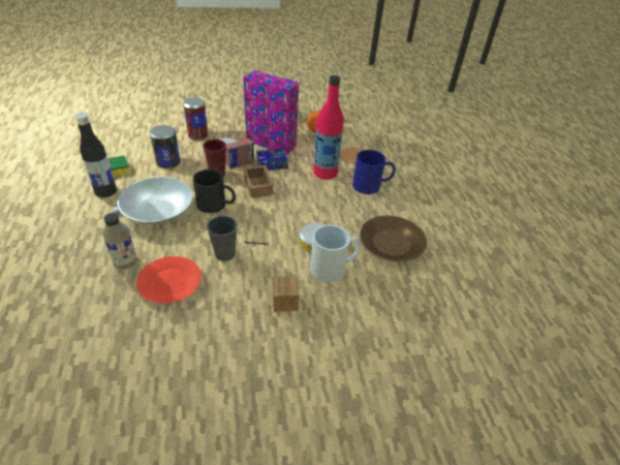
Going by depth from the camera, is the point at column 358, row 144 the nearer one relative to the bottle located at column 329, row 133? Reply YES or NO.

NO

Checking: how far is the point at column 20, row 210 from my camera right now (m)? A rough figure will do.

1.2

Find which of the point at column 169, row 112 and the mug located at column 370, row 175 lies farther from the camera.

point at column 169, row 112

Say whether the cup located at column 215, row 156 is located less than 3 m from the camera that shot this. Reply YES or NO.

YES

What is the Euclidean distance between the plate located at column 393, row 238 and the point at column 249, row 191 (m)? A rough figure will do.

0.4

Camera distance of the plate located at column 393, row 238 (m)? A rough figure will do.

1.2

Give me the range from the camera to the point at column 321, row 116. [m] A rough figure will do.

1.3

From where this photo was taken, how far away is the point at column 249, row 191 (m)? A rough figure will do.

1.3

